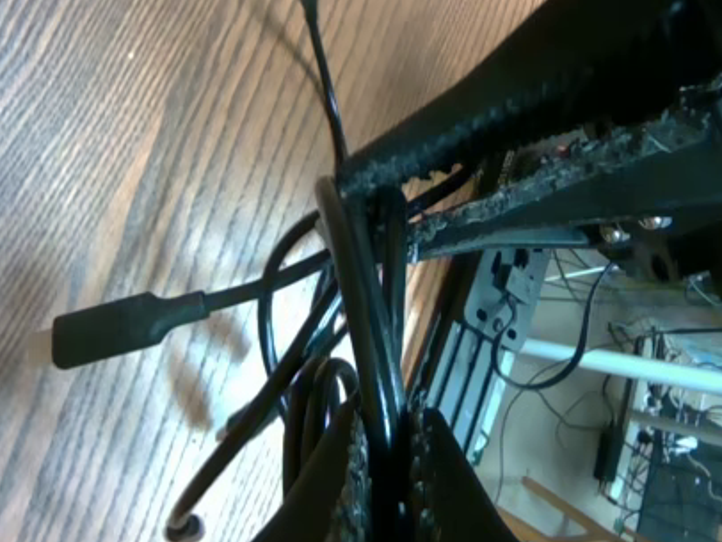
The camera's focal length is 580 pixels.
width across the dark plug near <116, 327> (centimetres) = 2.2
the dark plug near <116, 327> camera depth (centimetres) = 23.4
